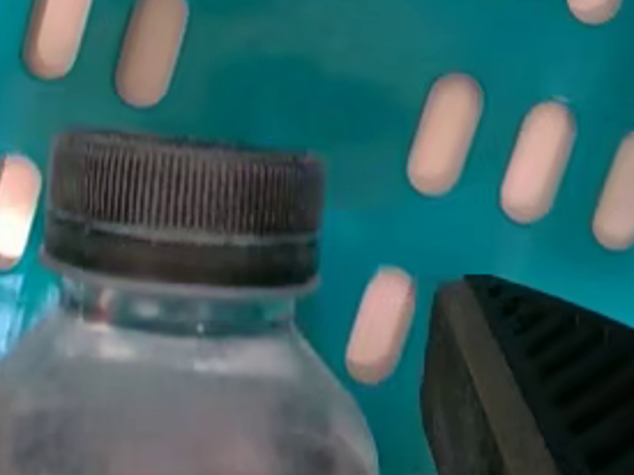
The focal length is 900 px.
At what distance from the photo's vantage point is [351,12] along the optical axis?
0.17 meters

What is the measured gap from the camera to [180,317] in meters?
0.12

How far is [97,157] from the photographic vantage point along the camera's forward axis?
0.371ft

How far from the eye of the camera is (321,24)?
0.17 meters

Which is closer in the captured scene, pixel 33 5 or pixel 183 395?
pixel 183 395

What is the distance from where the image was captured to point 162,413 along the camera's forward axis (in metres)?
0.11

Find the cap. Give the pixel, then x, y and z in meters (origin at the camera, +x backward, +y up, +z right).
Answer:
(185, 210), at (-0.110, 0.003, -0.016)

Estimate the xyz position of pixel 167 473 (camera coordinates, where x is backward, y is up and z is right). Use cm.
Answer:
(-10.8, -2.9, -1.8)

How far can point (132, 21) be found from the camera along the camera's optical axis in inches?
6.44

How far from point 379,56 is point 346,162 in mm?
20

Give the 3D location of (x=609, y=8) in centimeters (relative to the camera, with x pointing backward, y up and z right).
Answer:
(-16.7, 4.1, 5.2)

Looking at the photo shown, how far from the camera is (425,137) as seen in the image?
0.553ft

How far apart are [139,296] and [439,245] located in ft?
0.24

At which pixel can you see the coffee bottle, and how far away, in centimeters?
(151, 469), 10.8 centimeters

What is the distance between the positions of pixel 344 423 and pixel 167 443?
0.091 feet

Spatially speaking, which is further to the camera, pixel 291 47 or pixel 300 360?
pixel 291 47

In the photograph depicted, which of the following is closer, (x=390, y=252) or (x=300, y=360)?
(x=300, y=360)

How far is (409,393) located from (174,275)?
0.250ft

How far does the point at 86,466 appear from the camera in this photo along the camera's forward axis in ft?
0.35
